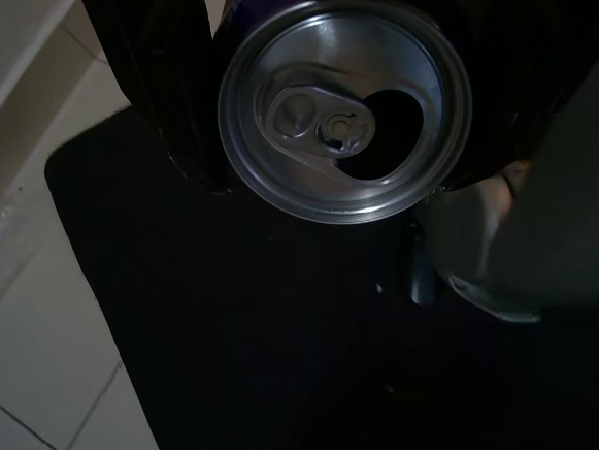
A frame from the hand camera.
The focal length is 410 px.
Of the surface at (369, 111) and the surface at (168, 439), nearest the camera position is the surface at (369, 111).
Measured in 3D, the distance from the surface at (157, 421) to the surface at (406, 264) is 16.7 inches.
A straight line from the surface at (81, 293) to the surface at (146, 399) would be 7.6 inches long.
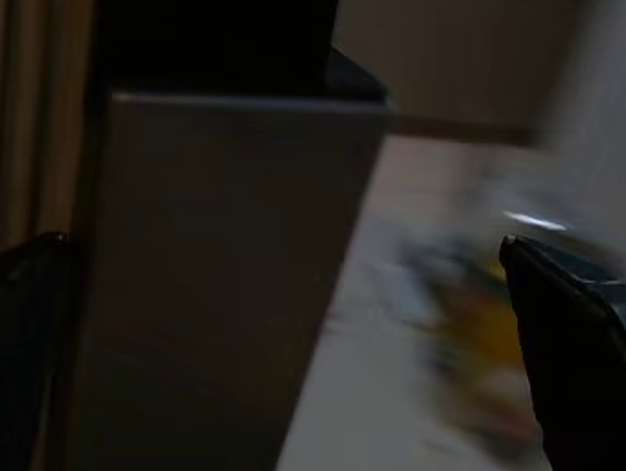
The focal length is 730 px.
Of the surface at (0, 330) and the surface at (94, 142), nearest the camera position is the surface at (0, 330).
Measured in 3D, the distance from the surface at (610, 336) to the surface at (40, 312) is 2.7 inches.
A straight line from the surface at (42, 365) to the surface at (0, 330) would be 0.6 inches long.
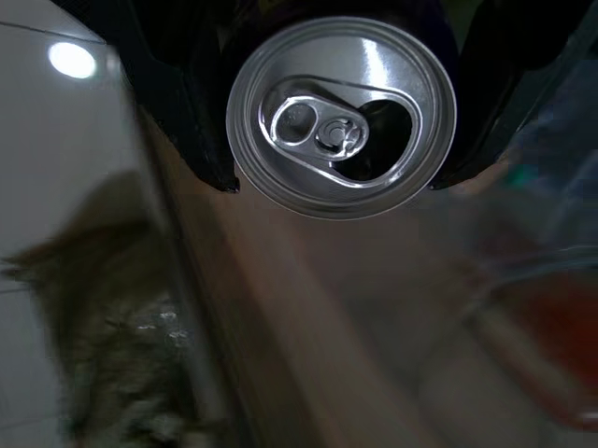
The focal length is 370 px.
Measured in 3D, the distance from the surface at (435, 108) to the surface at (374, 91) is 0.6 inches.
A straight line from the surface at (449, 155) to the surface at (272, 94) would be 1.9 inches long.
